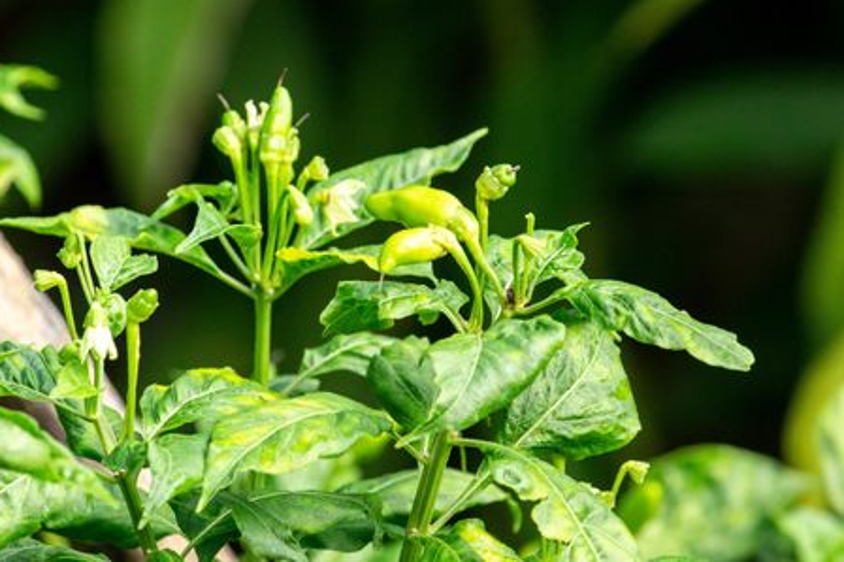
<question>Determine the additional camera distance of the point at (6, 329) over the point at (405, 172). Reply in plain English.</question>
<answer>10cm, approximately.</answer>
<question>In the actual world, the green chili pepper at (434, 214) is how far from the green leaf at (117, 227)? Reply in plain English.</question>
<answer>Close to 11cm.</answer>
<question>At what distance from the camera does the green chili pepper at (434, 214) appear? Reply in plain English.</question>
<answer>Its depth is about 58cm.</answer>
<question>If I'm looking through this camera, how far away is the green leaf at (117, 227)? Reply in plain English.</question>
<answer>Maybe 65cm.</answer>
<question>Camera distance of the point at (558, 374)? Reply in plain English.</question>
<answer>I'd say 60cm.</answer>
<question>Work out how far the point at (247, 125) is from the camera's viewpoint. Reply in plain English.</question>
<answer>Maybe 63cm.</answer>
